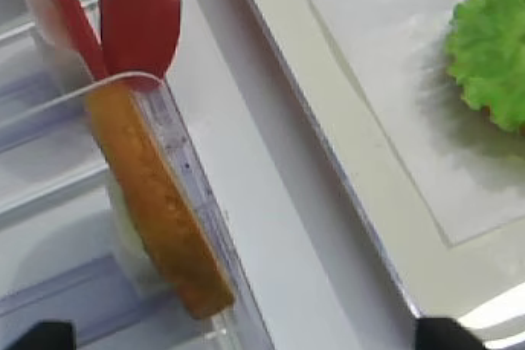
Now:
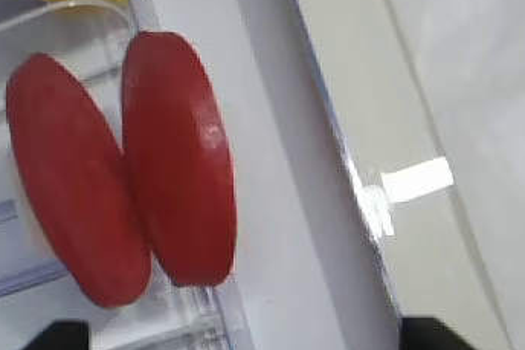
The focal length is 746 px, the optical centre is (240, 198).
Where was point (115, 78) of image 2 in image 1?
[92, 9]
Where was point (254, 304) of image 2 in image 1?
[196, 125]
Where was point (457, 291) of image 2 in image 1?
[337, 92]
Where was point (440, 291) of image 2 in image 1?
[325, 93]
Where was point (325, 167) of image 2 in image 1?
[242, 39]
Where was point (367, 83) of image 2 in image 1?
out of view
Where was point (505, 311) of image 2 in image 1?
[370, 98]
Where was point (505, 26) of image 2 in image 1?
out of view
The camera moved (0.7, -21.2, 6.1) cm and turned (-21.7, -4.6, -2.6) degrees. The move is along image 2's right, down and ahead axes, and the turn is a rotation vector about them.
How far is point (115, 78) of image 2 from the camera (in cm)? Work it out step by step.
In image 1: (92, 9)
Lens distortion: small
Without the rotation = (92, 9) rotated by (21.7, 4.6, 2.6) degrees = (149, -344)
Shift in y = -344 - 78 = -422 px
Pixels from centre = -344 - 198 = -542 px
Depth = (focal length * move down - pixels from centre * move ahead) / shift = (746 * (-21.2) - (-542) * 6.1) / (-422) = (-15815.2 - (-3306.2)) / (-422) = -12509 / (-422) = 29.6 cm
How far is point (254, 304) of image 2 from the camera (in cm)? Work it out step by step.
In image 1: (196, 125)
Lens distortion: small
Without the rotation = (196, 125) rotated by (21.7, 4.6, 2.6) degrees = (266, -187)
Shift in y = -187 - 304 = -491 px
Pixels from centre = -187 - 198 = -385 px
Depth = (focal length * move down - pixels from centre * move ahead) / shift = (746 * (-21.2) - (-385) * 6.1) / (-491) = (-15815.2 - (-2348.5)) / (-491) = -13466.7 / (-491) = 27.4 cm
